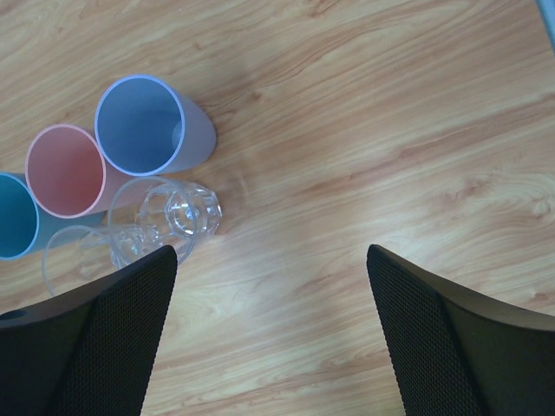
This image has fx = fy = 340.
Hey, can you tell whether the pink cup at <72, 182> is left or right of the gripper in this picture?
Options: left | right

left

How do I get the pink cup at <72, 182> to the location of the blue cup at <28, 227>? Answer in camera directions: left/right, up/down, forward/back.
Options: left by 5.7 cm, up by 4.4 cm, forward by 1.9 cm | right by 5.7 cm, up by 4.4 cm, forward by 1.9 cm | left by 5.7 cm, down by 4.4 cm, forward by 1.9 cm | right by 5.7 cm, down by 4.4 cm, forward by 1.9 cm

left by 5.7 cm, down by 4.4 cm, forward by 1.9 cm

